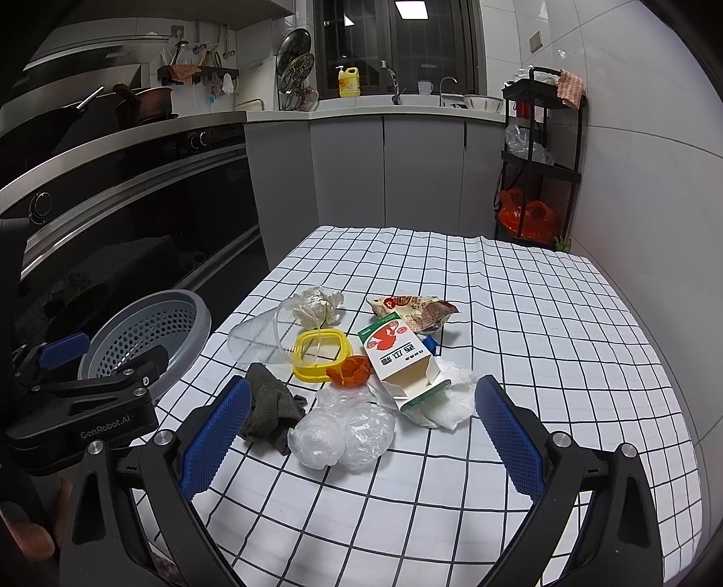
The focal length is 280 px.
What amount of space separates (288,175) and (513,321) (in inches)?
40.14

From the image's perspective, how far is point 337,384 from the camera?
0.28 meters

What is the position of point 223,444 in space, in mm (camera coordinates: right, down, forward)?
(-50, 49, 82)

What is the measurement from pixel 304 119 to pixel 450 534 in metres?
1.39

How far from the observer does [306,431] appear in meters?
0.19

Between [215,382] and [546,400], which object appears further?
[215,382]

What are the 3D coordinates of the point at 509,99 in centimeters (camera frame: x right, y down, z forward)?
(57.5, -82.2, 74.4)

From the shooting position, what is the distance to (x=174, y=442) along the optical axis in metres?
0.06

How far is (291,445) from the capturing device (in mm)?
189

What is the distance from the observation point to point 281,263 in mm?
518

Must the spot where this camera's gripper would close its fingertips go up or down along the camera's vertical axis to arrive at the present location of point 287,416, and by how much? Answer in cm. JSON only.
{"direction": "down", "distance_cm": 5.5}

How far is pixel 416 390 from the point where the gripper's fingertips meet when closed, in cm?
10.4

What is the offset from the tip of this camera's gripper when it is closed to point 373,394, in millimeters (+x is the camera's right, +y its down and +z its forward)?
(9, 48, 137)

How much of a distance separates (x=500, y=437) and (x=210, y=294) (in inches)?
31.83

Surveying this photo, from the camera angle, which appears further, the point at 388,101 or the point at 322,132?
the point at 388,101

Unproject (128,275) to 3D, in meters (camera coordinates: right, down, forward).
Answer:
(-0.506, -0.071, 0.435)

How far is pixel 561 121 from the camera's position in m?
0.66

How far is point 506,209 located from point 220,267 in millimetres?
1002

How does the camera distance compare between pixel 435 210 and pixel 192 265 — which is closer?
pixel 192 265

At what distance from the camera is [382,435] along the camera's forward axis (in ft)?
0.67

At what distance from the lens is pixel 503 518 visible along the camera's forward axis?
0.501ft

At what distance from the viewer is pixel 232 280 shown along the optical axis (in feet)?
2.67

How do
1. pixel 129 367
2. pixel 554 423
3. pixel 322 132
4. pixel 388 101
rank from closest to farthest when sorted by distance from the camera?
pixel 129 367, pixel 554 423, pixel 322 132, pixel 388 101

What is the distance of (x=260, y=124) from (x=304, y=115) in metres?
0.34

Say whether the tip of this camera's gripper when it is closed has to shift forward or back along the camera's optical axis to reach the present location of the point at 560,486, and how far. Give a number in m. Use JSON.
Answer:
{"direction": "back", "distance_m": 0.084}

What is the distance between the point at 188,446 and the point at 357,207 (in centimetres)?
134.0

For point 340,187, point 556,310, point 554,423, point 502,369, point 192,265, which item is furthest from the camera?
point 340,187
